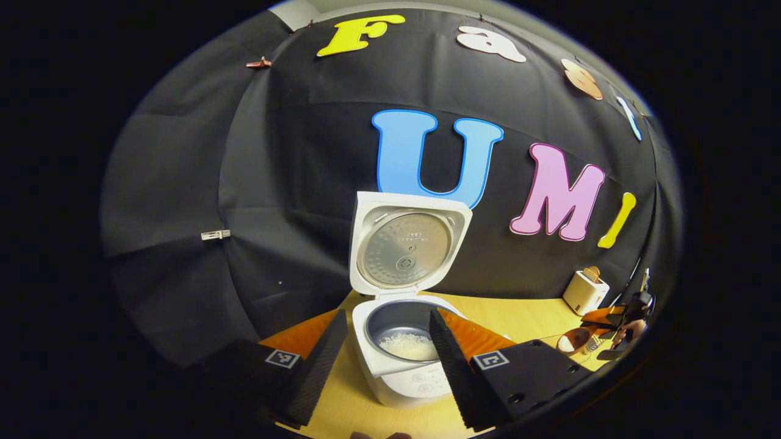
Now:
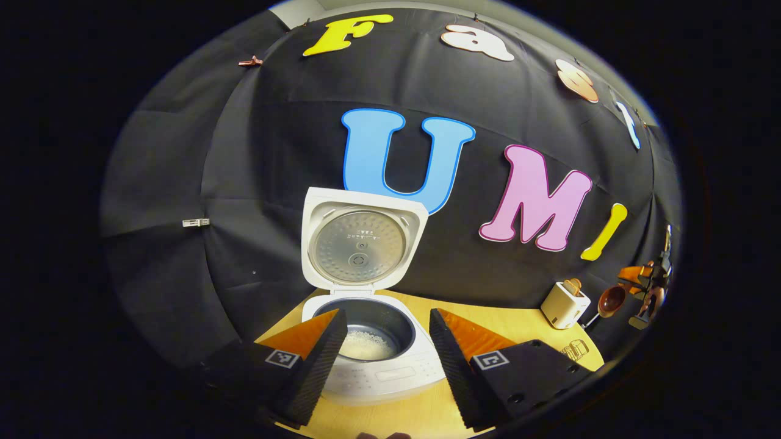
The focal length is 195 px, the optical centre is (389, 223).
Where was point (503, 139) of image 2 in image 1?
[527, 138]
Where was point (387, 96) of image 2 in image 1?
[416, 97]
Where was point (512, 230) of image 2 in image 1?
[539, 223]
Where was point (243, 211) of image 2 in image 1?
[266, 220]
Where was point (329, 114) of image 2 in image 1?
[356, 116]
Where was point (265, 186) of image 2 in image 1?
[289, 193]
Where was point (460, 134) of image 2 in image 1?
[490, 134]
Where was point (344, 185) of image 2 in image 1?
[379, 188]
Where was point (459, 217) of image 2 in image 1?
[491, 214]
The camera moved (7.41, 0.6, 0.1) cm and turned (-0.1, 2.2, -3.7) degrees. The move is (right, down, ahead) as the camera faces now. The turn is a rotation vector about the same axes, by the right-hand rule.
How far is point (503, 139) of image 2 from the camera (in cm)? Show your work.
Same point in image 1: (527, 138)
Lens distortion: too large to triangulate
Estimated depth: about 36.3 cm
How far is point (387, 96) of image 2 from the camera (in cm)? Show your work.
Same point in image 1: (416, 97)
Lens distortion: too large to triangulate
Estimated depth: about 37.0 cm
